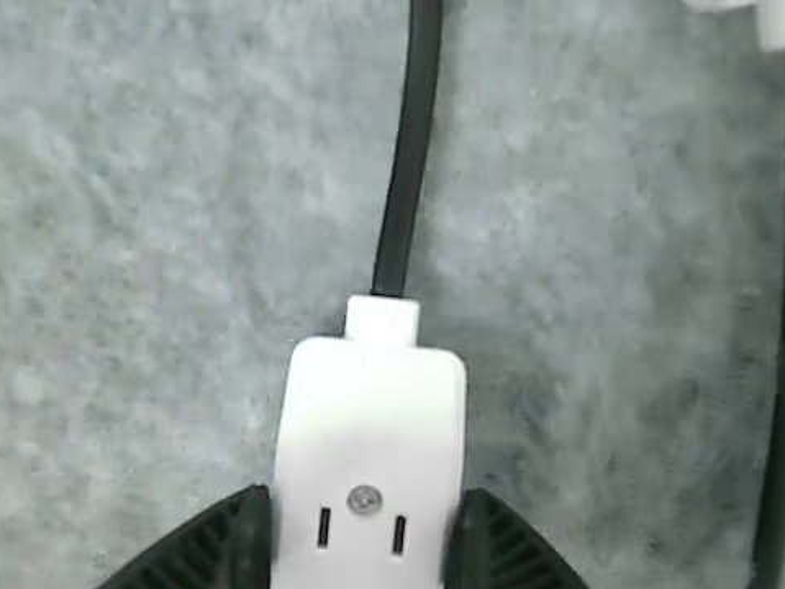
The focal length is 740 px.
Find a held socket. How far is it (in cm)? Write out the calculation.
Position in the image: (372, 420)
Opposite edges: (274, 463), (460, 482)
Size in the image = √((460 - 274)² + (482 - 463)²) = 187 px
True size ≈ 3.0 cm
Distance from the camera = focal length · true size / size in the image = 740 · 3.0 / 187 = 11.9 cm
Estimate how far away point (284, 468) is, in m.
0.119
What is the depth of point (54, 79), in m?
0.125
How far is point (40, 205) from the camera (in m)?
0.129
